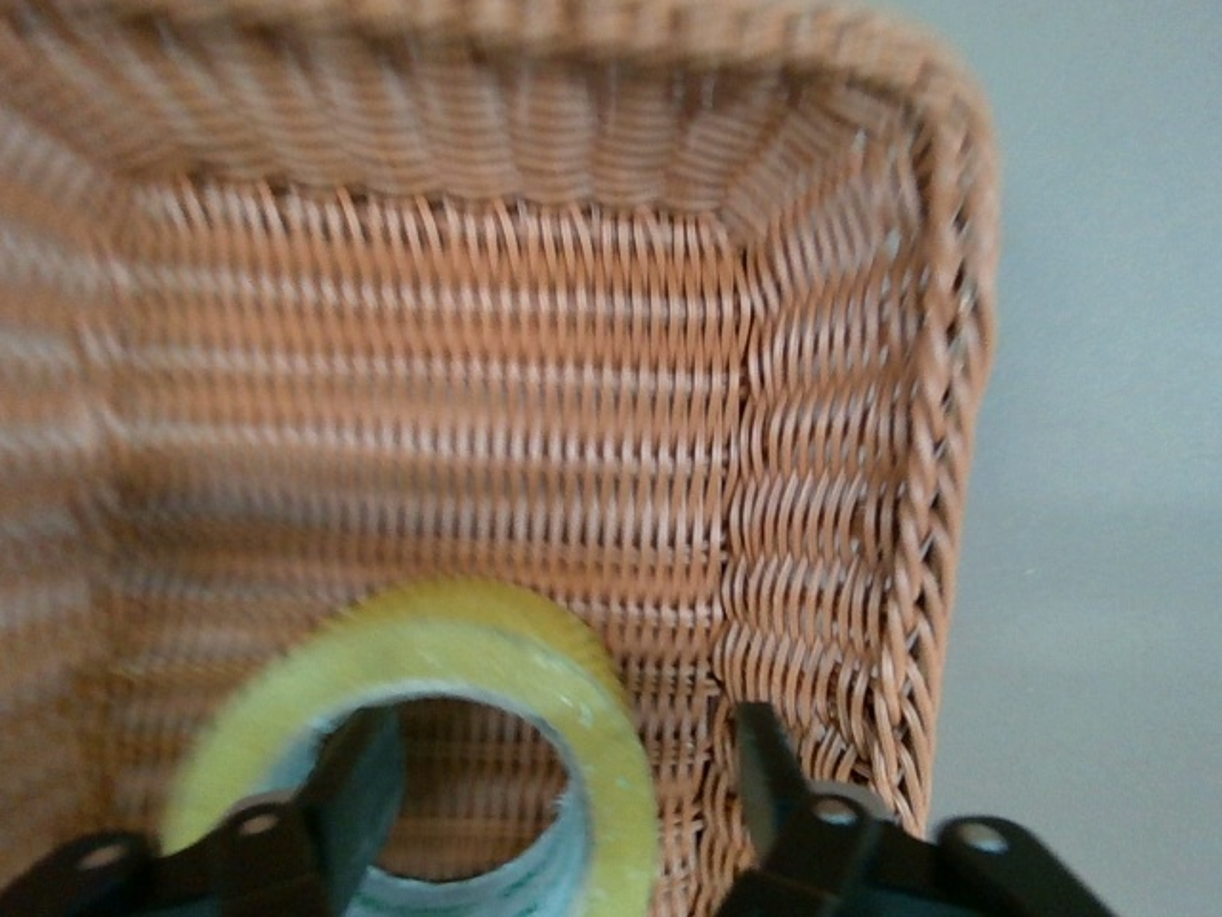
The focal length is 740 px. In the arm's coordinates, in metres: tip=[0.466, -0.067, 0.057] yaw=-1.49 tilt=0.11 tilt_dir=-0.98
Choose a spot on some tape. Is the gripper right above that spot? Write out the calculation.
Tape: pixel (493, 644)
Where the gripper would land: (567, 730)
Error right in the picture ≈ -0.014 m
Error up in the picture ≈ 0.023 m
Picture right, in the arm's axes = (cos(yaw), sin(yaw)) = (cos(-1.49), sin(-1.49)) = (0.081, -0.997)
Picture up, in the arm's axes = (-sin(yaw), cos(yaw)) = (0.997, 0.081)
Move = error right * picture right + error up * picture up = -0.014 * (0.081, -0.997) + 0.023 * (0.997, 0.081) = (0.022, 0.016) m
New position = tip + move = (0.466, -0.067) + (0.022, 0.016) = (0.488, -0.051) m
Length of the move = sqrt(0.022^2 + 0.016^2) = 0.027 m
Lined up (within 0.02 m)? 0.027 >= 0.02, so no
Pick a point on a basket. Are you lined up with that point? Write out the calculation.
Basket: pixel (583, 300)
Where the gripper would land: (567, 730)
Error right in the picture ≈ 0.009 m
Error up in the picture ≈ 0.102 m
Picture right, in the arm's axes = (cos(yaw), sin(yaw)) = (cos(-1.49), sin(-1.49)) = (0.081, -0.997)
Picture up, in the arm's axes = (-sin(yaw), cos(yaw)) = (0.997, 0.081)
Move = error right * picture right + error up * picture up = 0.009 * (0.081, -0.997) + 0.102 * (0.997, 0.081) = (0.102, -0.001) m
New position = tip + move = (0.466, -0.067) + (0.102, -0.001) = (0.568, -0.068) m
Length of the move = sqrt(0.102^2 + (-0.001)^2) = 0.102 m
Lined up (within 0.02 m)? 0.102 >= 0.02, so no
